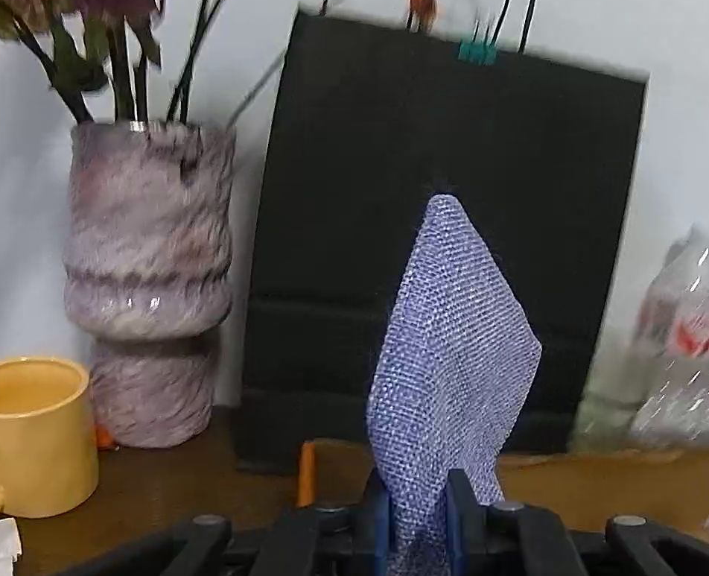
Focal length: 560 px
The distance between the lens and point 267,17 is 44.0 cm.
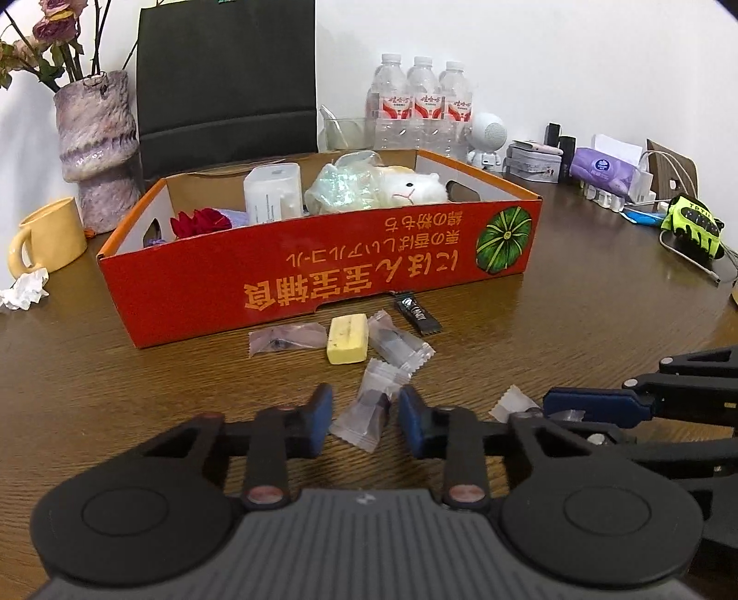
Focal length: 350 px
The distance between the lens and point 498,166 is 70.6 cm.
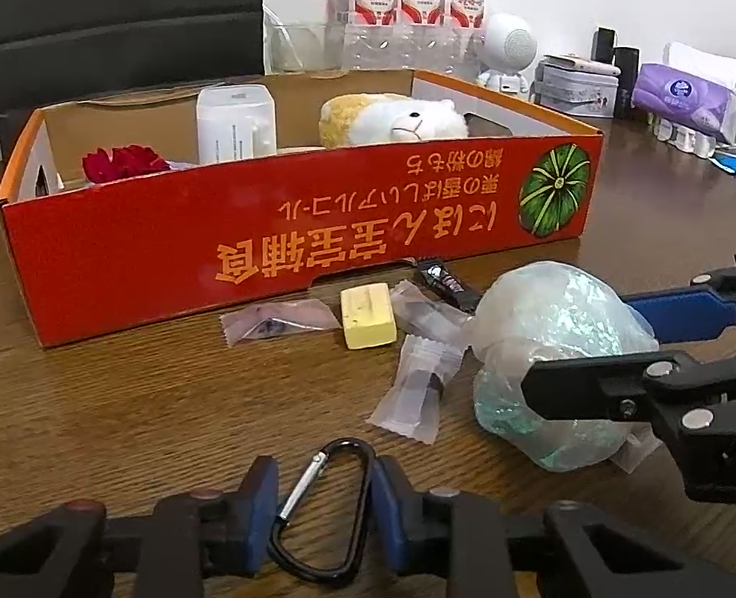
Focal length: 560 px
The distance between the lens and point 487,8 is 69.6 cm.
